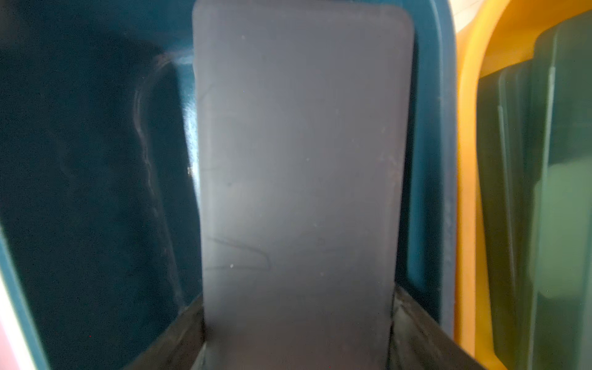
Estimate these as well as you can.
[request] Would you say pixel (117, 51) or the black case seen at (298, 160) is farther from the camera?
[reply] Pixel (117, 51).
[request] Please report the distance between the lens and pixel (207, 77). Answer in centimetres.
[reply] 6.4 cm.
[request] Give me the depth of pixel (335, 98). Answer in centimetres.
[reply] 6.6 cm.
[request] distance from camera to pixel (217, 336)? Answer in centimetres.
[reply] 7.6 cm.
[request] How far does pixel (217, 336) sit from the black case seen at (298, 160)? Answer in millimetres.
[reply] 67 mm.
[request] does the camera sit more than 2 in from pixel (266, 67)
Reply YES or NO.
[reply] YES.
